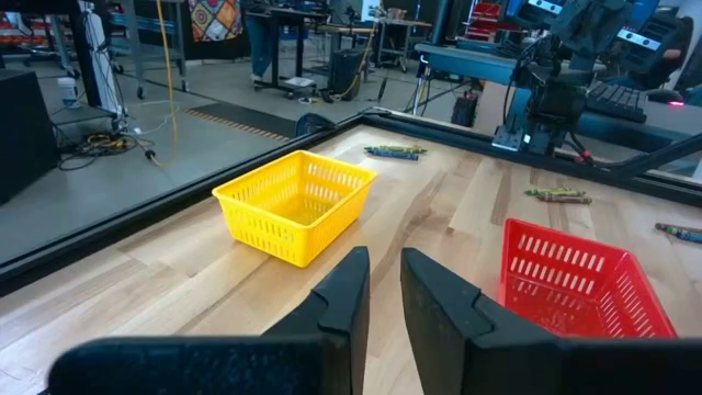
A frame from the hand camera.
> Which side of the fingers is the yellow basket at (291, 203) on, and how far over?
Looks like 0.089 metres to the left.
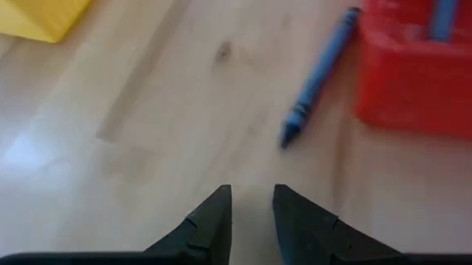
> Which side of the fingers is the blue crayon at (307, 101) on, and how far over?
Looks like 0.025 metres to the right.
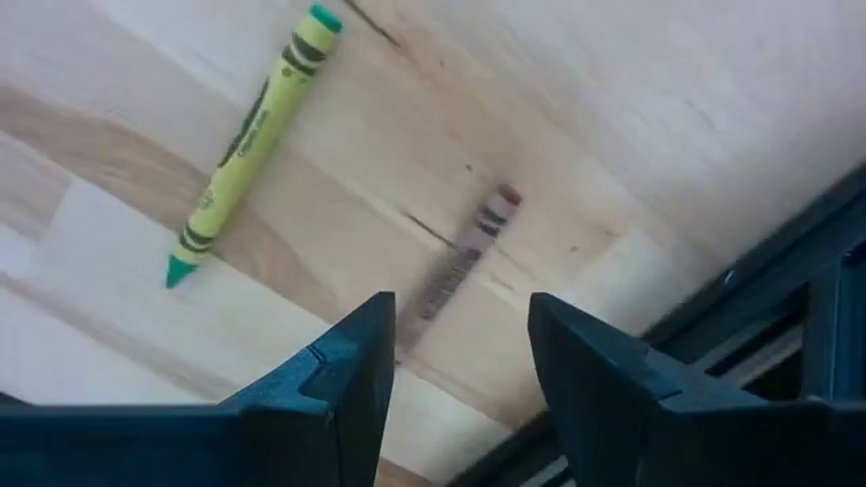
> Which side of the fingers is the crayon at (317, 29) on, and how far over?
Looks like 0.039 metres to the left.
